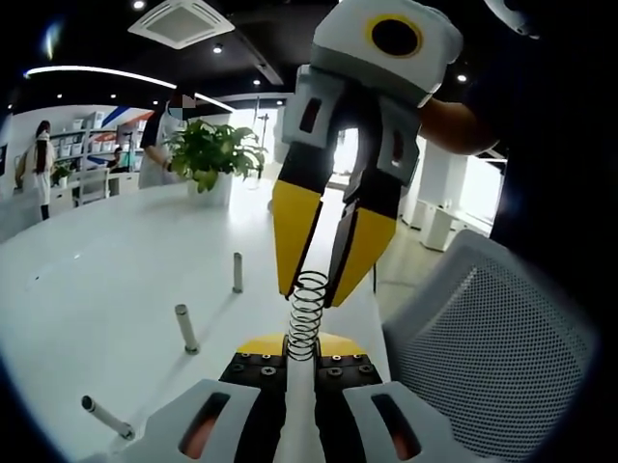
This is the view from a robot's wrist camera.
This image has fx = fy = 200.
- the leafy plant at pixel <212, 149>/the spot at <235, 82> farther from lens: The spot at <235, 82>.
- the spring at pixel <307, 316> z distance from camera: 0.09 m.
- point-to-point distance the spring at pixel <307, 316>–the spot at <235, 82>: 5.43 m.
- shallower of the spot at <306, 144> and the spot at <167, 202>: The spot at <306, 144>.
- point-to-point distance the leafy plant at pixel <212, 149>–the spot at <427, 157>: 4.87 m.
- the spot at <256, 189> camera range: 1.15 m.
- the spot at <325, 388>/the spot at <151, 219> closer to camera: The spot at <325, 388>.
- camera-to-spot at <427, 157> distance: 3.90 m.
